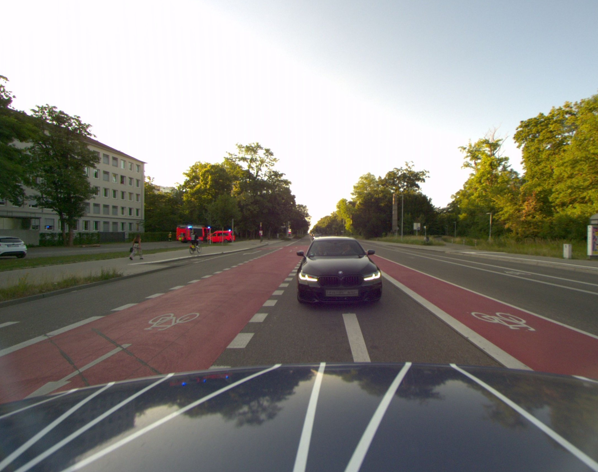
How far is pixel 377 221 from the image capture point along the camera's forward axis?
6090 cm

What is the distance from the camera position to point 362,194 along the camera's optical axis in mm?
76086

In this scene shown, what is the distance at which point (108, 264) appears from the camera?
14.6 metres

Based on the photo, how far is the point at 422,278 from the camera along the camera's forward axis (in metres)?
8.99

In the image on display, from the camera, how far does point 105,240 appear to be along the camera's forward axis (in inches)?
1654

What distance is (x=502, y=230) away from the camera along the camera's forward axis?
30.9 m

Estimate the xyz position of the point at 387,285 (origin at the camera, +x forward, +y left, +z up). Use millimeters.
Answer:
(7758, -2846, -1574)

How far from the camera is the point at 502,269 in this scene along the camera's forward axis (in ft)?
38.4

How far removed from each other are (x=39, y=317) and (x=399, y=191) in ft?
230

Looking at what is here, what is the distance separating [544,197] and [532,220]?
164 inches

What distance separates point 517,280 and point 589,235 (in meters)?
11.4

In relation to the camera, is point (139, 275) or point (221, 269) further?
point (221, 269)

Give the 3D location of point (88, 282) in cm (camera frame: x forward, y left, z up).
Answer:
(932, 706, -156)

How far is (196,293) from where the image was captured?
769 cm

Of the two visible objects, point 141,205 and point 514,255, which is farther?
point 141,205

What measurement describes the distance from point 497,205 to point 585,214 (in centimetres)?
823

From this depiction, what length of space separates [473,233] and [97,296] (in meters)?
54.2

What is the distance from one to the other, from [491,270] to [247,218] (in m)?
48.0

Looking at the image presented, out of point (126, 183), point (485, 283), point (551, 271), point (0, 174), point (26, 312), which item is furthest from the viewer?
point (126, 183)

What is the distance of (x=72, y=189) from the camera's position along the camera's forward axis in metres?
31.6

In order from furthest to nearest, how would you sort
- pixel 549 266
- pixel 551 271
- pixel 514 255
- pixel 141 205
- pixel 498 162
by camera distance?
pixel 141 205
pixel 498 162
pixel 514 255
pixel 549 266
pixel 551 271

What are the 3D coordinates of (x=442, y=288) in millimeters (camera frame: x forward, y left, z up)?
(7350, -4440, -1599)

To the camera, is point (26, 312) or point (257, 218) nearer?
point (26, 312)
